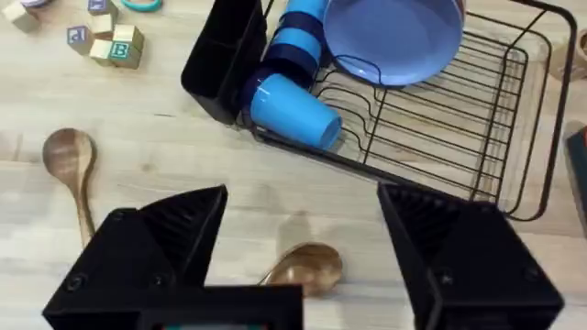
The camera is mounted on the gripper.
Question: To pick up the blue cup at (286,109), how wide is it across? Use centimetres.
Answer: 6.4 cm

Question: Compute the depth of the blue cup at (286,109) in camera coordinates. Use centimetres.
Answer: 41.1 cm

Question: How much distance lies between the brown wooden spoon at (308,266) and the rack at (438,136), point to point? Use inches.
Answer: 10.8 in

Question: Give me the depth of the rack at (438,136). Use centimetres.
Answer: 50.6 cm

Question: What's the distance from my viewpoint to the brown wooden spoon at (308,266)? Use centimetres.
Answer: 43.5 cm

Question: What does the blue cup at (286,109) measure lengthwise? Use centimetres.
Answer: 13.3 cm

